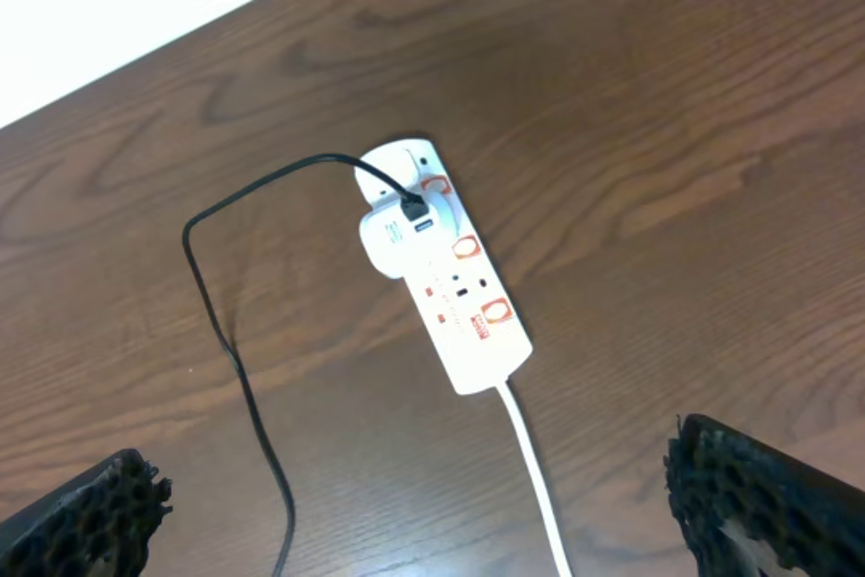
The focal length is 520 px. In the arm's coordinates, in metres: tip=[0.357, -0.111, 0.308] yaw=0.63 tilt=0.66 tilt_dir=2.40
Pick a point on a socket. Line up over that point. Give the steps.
Socket: pixel (446, 292)
Going straight down, the gripper lands at: (457, 416)
Offset right in the image ≈ -0.005 m
Offset up in the image ≈ 0.092 m
Image right, in the arm's axes = (cos(yaw), sin(yaw)) = (cos(0.63), sin(0.63)) = (0.808, 0.589)
Image up, in the arm's axes = (-sin(yaw), cos(yaw)) = (-0.589, 0.808)
Move = offset right × image right + offset up × image up = -0.005 × (0.808, 0.589) + 0.092 × (-0.589, 0.808) = (-0.058, 0.071) m
New position = tip + move = (0.357, -0.111) + (-0.058, 0.071) = (0.299, -0.040) m
Distance to move = √((-0.058)² + 0.071²) = 0.092 m
Already lined up (within 0.02 m)? 0.092 ≥ 0.02, so no
